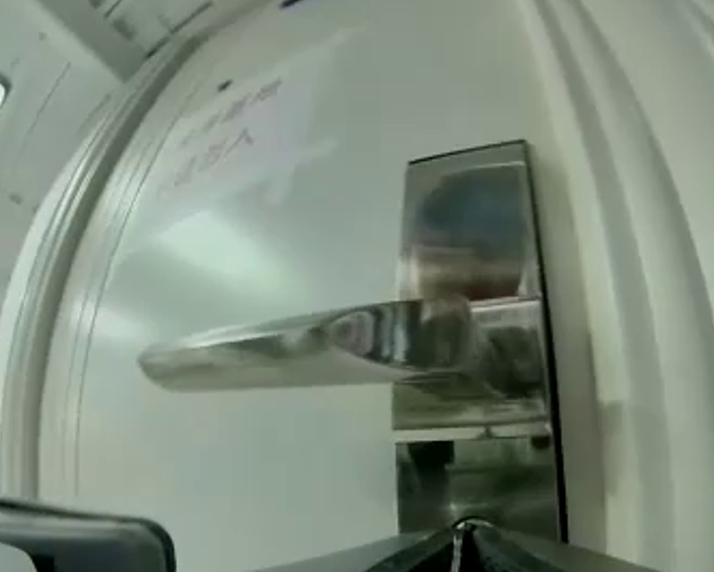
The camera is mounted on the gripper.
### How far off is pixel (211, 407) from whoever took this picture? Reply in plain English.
Pixel (211, 407) has a depth from the camera of 20.7 cm.

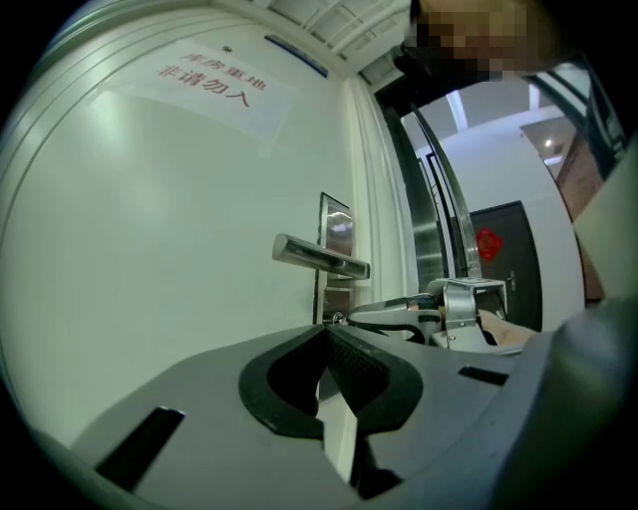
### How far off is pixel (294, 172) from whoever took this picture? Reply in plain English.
Pixel (294, 172) has a depth from the camera of 21.4 cm.

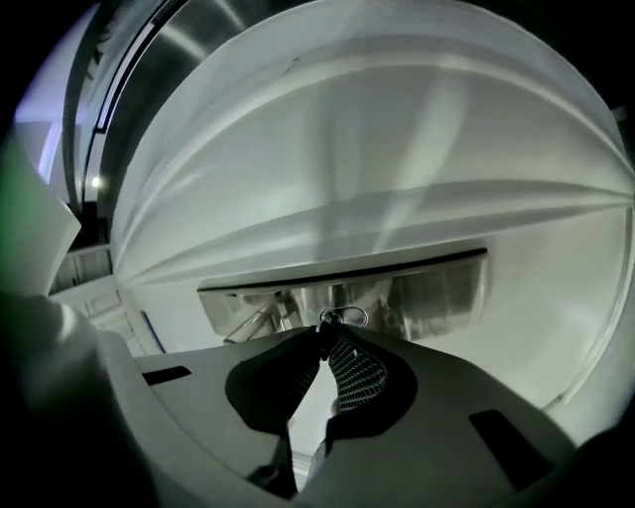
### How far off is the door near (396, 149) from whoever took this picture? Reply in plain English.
The door near (396, 149) has a depth from the camera of 6.0 cm.

